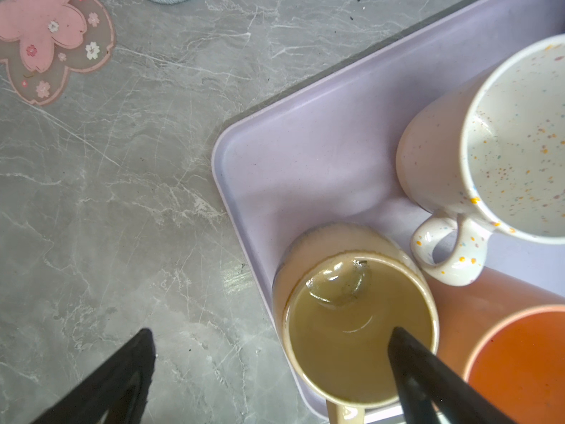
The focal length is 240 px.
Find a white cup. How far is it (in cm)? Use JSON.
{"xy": [510, 153], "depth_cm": 18.2}
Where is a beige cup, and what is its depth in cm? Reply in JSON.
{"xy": [350, 288], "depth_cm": 21.7}
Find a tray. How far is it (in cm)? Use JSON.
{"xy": [303, 168], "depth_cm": 21.6}
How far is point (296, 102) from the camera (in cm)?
20.9
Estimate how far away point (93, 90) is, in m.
0.234
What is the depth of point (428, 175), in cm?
14.4
